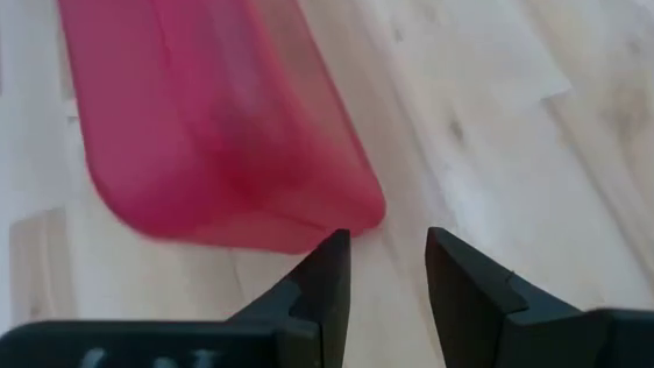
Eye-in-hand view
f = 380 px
the spot at (496, 142) depth:
223 millimeters
depth at the spot at (448, 107):
235 millimeters
the spot at (591, 7) farther than the spot at (97, 29) by:
101 millimeters
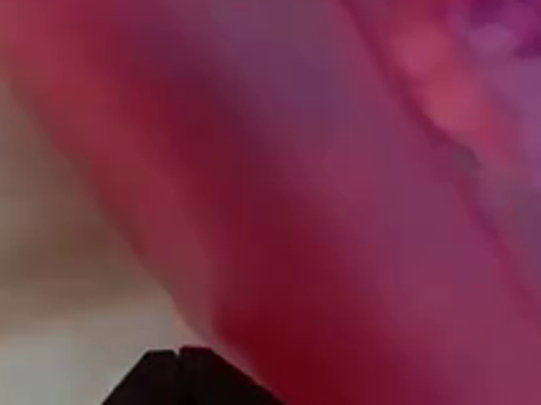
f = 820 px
the spot at (154, 340) depth:
124 millimeters
depth at the spot at (11, 51):
111 millimeters
the spot at (484, 86) farther than the spot at (3, 388) by:
33 millimeters
